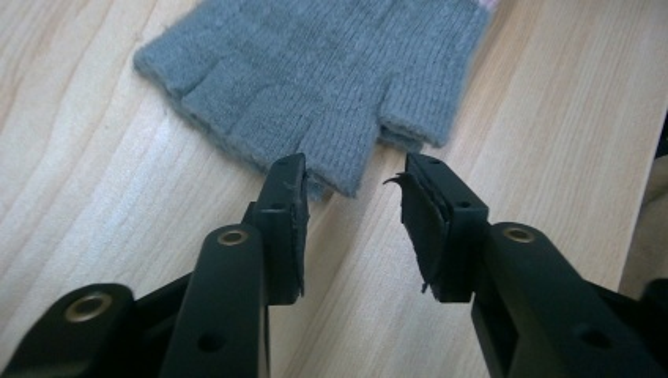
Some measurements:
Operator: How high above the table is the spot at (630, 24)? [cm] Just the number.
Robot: 0.0
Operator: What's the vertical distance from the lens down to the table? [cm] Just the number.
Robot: 13.6
